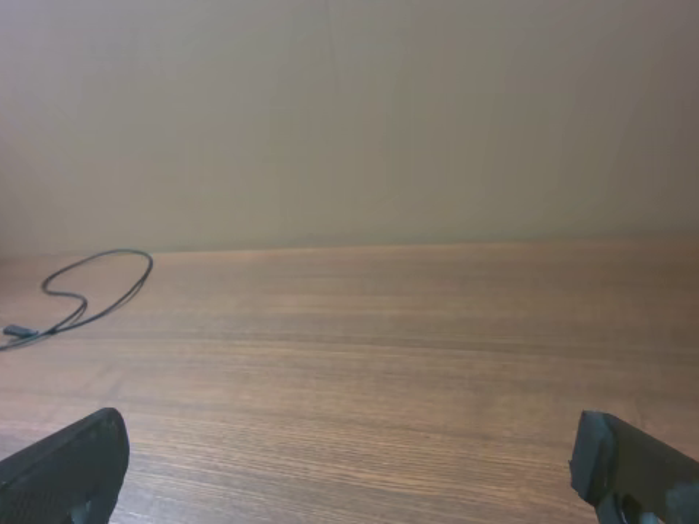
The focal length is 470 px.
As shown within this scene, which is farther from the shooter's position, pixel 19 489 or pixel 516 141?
pixel 516 141

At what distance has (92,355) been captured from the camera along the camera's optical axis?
1.690ft

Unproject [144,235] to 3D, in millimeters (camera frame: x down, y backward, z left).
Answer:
(-45, -785, 337)

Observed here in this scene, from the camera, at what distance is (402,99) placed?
22.48 inches

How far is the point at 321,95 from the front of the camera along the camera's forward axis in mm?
597

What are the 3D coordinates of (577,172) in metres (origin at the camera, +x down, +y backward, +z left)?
(-0.106, -0.549, -0.269)

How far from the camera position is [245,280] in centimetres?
62.6

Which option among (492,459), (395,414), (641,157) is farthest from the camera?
(641,157)

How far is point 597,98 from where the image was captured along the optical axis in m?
0.509

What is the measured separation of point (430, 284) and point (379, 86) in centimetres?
24.8

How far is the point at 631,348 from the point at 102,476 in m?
0.403

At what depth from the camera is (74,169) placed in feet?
2.505

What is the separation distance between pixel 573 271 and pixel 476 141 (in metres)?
0.189

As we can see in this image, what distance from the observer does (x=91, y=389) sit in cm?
45.8

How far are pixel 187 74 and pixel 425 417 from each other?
54.0 cm

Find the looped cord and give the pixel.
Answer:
(21, 334)

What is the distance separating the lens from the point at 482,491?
28.7 centimetres
